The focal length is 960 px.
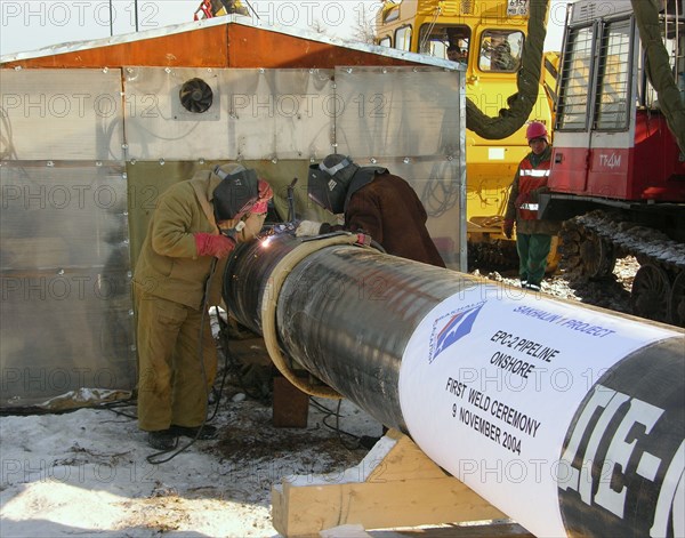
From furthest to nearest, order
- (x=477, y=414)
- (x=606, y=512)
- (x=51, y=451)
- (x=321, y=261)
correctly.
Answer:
1. (x=51, y=451)
2. (x=321, y=261)
3. (x=477, y=414)
4. (x=606, y=512)

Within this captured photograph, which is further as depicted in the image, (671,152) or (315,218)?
(671,152)

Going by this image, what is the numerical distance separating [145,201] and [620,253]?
5.52 meters

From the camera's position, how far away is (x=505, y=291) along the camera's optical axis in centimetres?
381

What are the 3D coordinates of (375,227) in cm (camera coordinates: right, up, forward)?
(20, 26, 603)

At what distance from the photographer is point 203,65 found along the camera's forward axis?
7.43 metres

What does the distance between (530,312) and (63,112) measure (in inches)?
191

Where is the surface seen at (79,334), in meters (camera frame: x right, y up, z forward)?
(-2.00, -0.49, 7.31)

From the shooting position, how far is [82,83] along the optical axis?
7184mm

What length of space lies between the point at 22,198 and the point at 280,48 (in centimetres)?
228

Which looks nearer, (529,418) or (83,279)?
(529,418)

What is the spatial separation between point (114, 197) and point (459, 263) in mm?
2840

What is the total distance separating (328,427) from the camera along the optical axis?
6.83 meters

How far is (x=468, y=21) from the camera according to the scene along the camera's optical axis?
14250 millimetres

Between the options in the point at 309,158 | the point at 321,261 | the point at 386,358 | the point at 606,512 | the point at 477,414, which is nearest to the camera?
the point at 606,512

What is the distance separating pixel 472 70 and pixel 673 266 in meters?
6.04

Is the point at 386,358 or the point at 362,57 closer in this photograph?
the point at 386,358

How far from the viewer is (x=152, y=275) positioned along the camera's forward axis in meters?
6.26

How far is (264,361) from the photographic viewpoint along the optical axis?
757 centimetres

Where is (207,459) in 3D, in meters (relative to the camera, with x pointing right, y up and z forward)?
(-0.87, -1.23, 6.20)

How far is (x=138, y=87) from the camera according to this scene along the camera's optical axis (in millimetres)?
7277

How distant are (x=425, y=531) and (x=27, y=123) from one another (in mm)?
4609

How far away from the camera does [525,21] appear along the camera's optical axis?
47.2 feet
